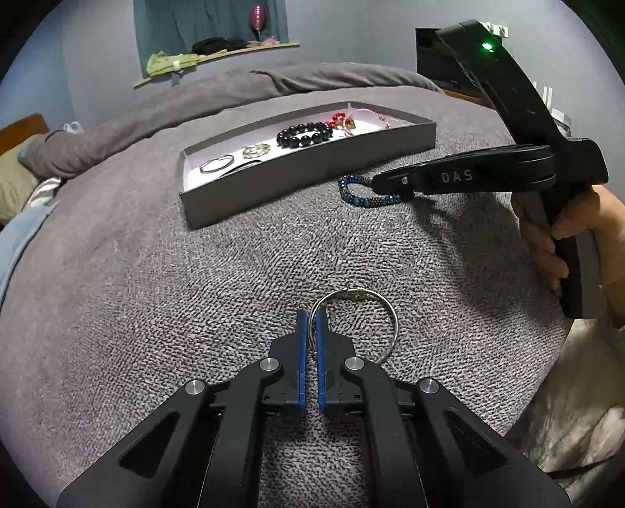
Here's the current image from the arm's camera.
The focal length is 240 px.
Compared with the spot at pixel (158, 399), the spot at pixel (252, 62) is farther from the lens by 159.6 centimeters.
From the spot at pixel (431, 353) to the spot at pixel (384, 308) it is 3.3 centimeters.
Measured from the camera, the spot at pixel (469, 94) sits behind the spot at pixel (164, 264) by 90.9 centimeters.
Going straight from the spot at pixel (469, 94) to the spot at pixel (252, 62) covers 189.2 centimeters.
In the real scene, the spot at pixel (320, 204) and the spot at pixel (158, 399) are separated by 16.4 centimeters, point to point.
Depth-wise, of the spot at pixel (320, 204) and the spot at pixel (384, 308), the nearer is the spot at pixel (384, 308).
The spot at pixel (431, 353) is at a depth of 9.2 centimeters.
